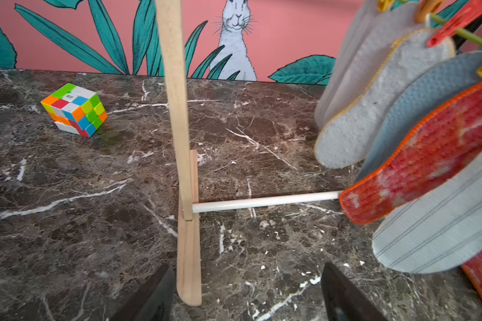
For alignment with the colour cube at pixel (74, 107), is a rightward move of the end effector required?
Nope
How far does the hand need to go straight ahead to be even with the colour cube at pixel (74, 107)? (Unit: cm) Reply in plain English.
To be level with the colour cube at pixel (74, 107), the gripper must still advance 25.8 cm.
